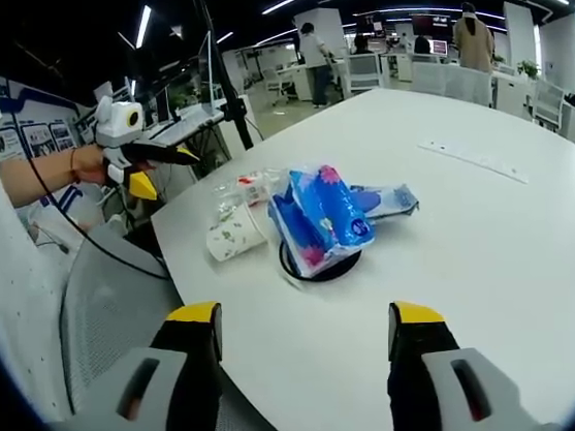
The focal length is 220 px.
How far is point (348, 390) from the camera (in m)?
0.154
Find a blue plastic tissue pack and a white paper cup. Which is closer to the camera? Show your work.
Blue plastic tissue pack: pixel (322, 224), depth ≈ 26.6 cm
White paper cup: pixel (237, 234), depth ≈ 29.6 cm
Depths: 26.6 < 29.6
Closer: blue plastic tissue pack
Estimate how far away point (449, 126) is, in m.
0.520
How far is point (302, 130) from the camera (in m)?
0.687
